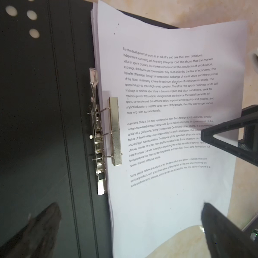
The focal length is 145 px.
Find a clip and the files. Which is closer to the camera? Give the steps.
Clip: at (114, 131), depth ≈ 15.4 cm
Files: at (163, 196), depth ≈ 22.7 cm
Depths: 15.4 < 22.7
Closer to the camera: clip
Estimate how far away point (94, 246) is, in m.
0.176
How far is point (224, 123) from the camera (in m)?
0.190
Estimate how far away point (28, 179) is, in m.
0.139
